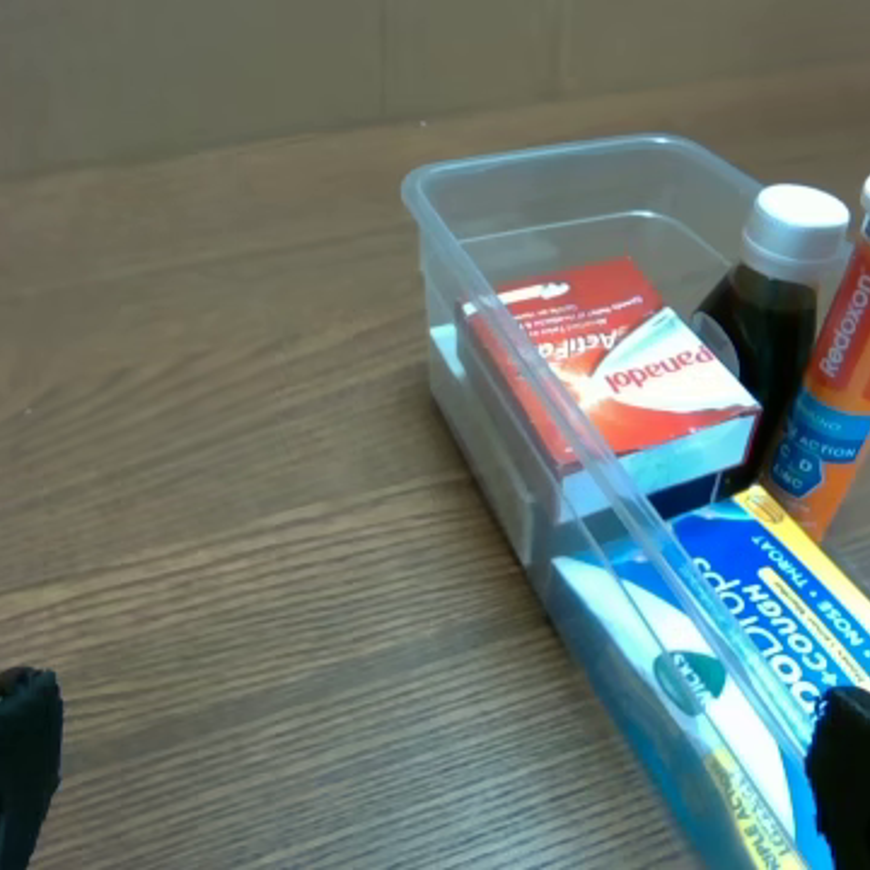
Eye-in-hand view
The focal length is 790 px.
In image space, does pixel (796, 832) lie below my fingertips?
Yes.
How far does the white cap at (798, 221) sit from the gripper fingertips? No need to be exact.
Something like 8in.
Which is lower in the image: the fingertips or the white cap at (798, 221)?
The fingertips are lower in the image.
